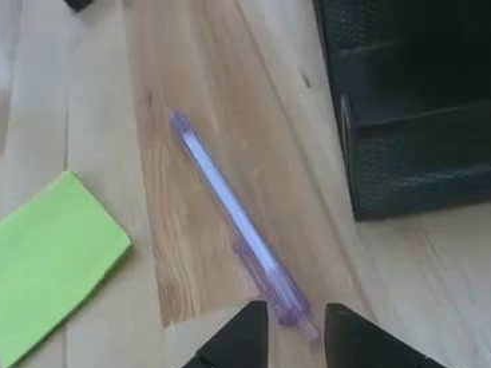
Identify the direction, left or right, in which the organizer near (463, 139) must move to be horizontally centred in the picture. left
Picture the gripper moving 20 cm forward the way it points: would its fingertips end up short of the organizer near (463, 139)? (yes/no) no
